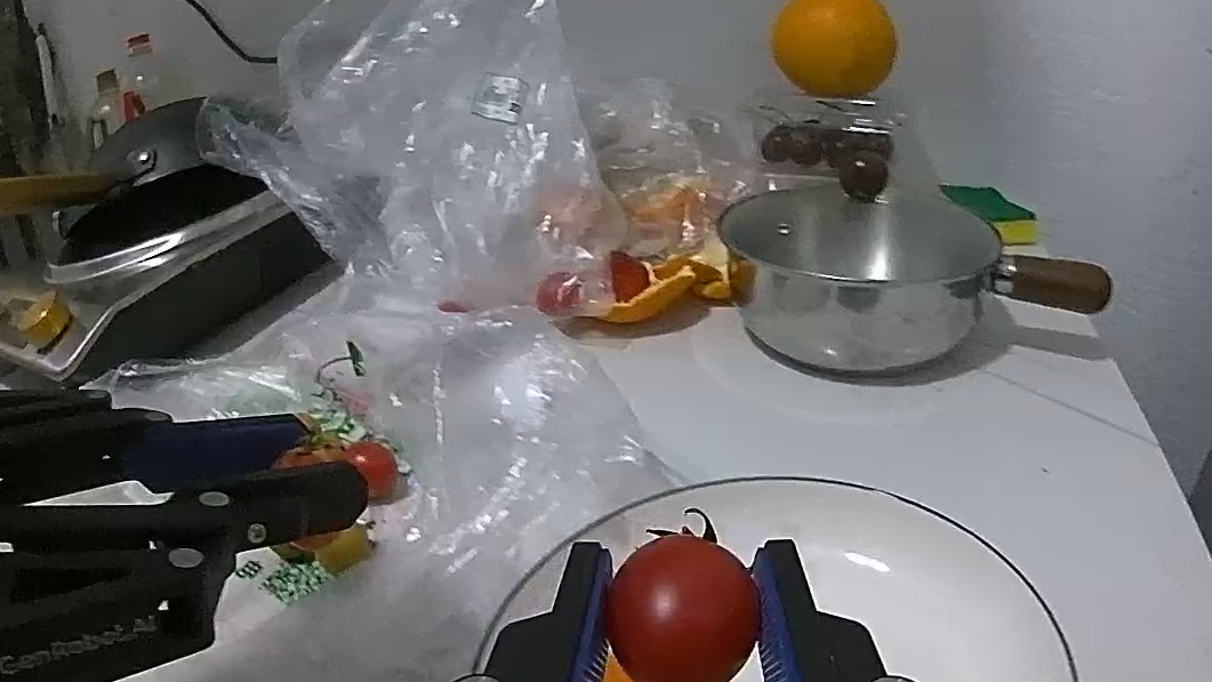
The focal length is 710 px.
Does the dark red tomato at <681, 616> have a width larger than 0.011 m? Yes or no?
Yes.
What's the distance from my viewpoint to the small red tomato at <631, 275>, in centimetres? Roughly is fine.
Looks like 43 cm.
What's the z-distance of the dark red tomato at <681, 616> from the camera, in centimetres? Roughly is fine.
10 cm, roughly.
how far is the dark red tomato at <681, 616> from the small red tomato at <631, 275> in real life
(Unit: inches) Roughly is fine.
Somewhere around 14 in.
